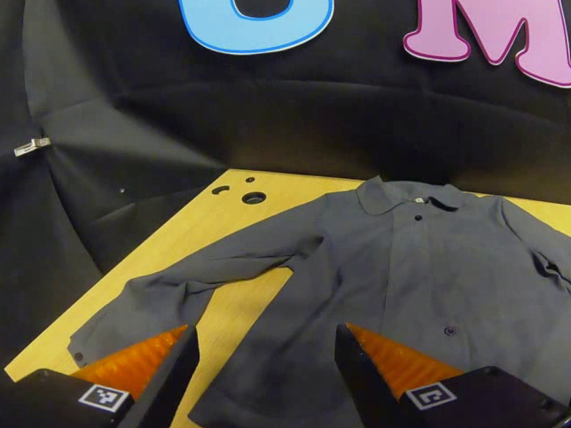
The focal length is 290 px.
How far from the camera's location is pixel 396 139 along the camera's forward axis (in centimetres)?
53.1

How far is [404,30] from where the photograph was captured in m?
0.343

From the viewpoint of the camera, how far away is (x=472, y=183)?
21.62 inches

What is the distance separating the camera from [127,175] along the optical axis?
734 mm

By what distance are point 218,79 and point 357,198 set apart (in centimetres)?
40.6

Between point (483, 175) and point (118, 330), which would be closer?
point (118, 330)

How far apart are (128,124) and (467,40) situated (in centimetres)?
83.2

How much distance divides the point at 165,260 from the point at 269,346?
27.1 centimetres

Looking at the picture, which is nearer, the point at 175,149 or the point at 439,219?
the point at 439,219

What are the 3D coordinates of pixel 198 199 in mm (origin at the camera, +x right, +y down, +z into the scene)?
(-209, -38, 656)

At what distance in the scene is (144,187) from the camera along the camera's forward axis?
30.39 inches

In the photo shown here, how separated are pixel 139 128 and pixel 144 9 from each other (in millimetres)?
384

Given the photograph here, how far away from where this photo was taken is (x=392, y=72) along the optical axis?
0.416m

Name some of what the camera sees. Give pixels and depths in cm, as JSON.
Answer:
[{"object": "wooden table", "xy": [244, 314], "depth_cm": 35.1}, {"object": "grey button-up shirt", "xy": [434, 278], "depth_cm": 35.5}]

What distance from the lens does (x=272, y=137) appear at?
62.8cm

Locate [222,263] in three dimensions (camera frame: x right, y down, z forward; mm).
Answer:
(-95, 88, 424)

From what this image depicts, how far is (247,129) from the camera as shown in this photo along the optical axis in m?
0.628

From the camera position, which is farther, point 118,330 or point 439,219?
point 439,219
